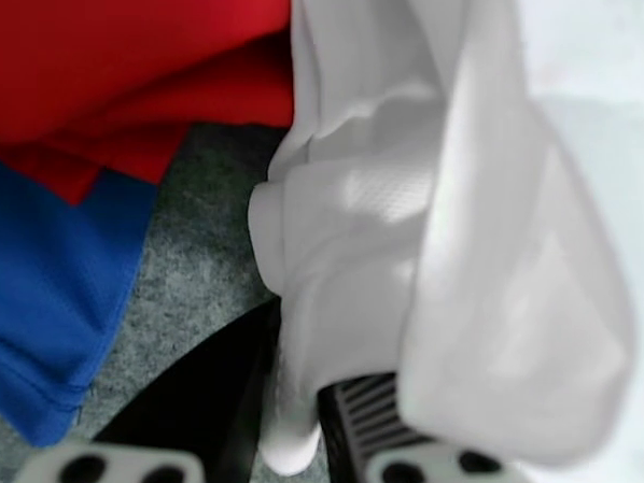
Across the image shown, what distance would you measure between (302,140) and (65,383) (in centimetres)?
8.9

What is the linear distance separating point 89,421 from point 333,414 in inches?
2.96

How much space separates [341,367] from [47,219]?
0.081 metres

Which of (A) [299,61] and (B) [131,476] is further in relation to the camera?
(A) [299,61]

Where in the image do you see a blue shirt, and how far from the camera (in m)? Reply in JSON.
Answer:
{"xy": [56, 272], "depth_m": 0.120}

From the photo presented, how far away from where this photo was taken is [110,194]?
11.5 cm

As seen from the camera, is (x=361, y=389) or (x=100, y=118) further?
(x=361, y=389)

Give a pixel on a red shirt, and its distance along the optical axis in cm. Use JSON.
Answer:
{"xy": [110, 55], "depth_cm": 8.0}

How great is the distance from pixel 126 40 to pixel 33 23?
1.4cm

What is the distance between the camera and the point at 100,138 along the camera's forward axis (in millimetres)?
96

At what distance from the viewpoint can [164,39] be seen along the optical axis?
0.081 metres

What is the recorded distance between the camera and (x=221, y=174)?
121 millimetres

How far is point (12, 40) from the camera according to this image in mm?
74

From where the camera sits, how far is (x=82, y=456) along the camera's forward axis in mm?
89

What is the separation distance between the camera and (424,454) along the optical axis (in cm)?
9.5

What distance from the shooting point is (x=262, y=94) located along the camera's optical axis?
101 mm

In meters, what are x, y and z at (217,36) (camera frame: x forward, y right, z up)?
(0.083, -0.018, 0.035)

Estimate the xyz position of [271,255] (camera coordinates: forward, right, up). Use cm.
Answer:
(14.2, -1.5, -0.4)
